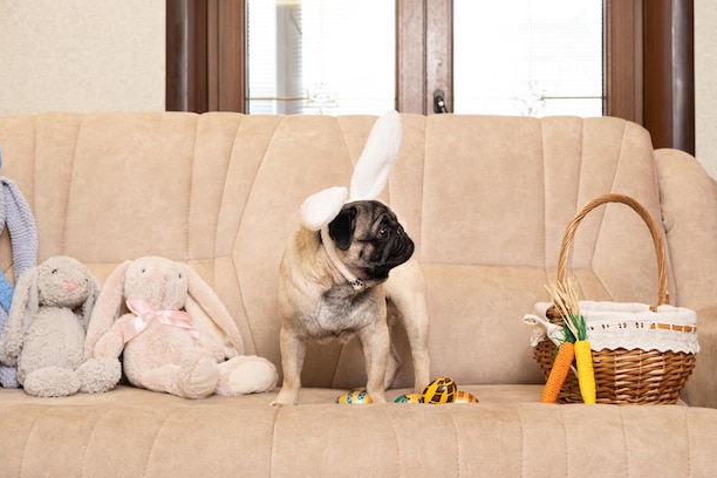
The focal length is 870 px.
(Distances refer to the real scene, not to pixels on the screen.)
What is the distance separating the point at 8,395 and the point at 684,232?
1.56m

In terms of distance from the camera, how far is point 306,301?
61.4 inches

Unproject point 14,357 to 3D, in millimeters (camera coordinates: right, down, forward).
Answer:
(-688, 238, 1738)

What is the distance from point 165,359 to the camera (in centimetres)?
176

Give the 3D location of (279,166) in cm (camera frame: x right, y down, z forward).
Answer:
(-19, -17, 207)

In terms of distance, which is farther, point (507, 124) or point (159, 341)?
point (507, 124)

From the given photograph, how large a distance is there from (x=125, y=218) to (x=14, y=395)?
20.7 inches

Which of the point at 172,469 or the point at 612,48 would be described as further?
the point at 612,48

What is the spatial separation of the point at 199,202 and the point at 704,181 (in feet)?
4.14

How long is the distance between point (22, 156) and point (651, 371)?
4.87ft

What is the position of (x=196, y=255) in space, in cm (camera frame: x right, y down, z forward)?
(-38, 4, 204)

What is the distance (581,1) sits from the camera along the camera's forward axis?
364cm

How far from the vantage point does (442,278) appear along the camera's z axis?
2002mm

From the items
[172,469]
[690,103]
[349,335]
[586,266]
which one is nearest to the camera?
[172,469]

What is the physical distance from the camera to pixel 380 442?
46.6 inches

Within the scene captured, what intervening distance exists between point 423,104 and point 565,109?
1.98ft

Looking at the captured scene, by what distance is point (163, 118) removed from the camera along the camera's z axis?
2152mm

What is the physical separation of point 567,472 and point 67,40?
284 cm

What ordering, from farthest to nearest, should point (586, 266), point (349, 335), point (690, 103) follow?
point (690, 103) > point (586, 266) > point (349, 335)

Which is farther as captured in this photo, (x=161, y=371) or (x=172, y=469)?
(x=161, y=371)

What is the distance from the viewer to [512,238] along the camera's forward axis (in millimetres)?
2062

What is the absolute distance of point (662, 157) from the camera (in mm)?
2279

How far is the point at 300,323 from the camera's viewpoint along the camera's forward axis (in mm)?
1601
